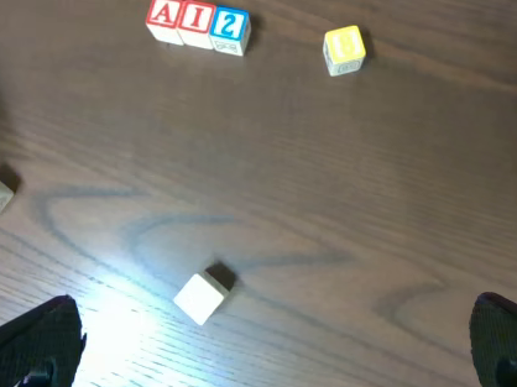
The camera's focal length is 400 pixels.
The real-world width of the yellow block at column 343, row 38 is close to 3 cm.
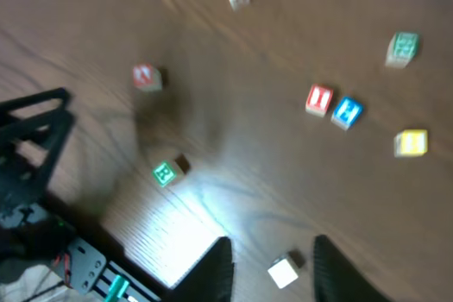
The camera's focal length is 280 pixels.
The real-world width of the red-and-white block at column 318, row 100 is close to 3 cm.
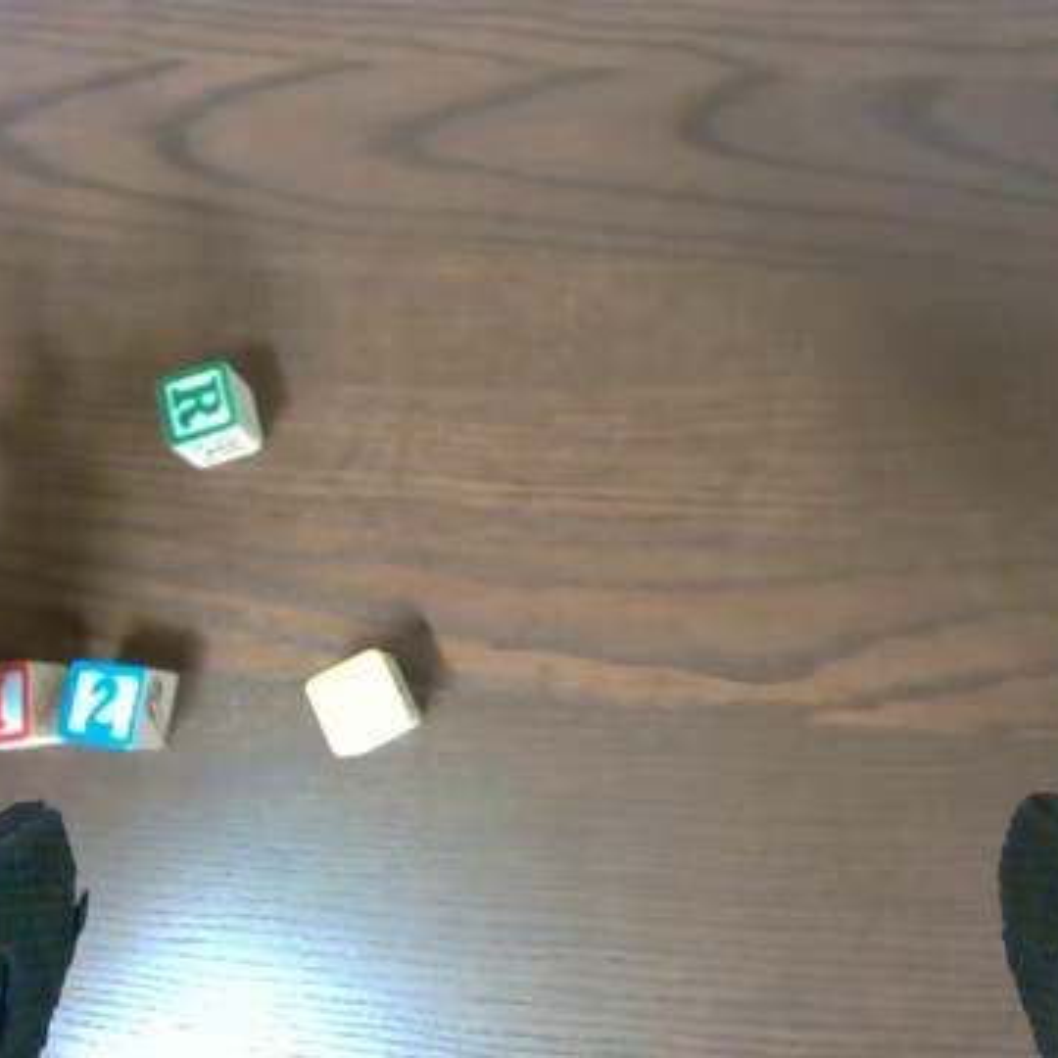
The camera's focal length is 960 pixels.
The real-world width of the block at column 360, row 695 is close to 3 cm.
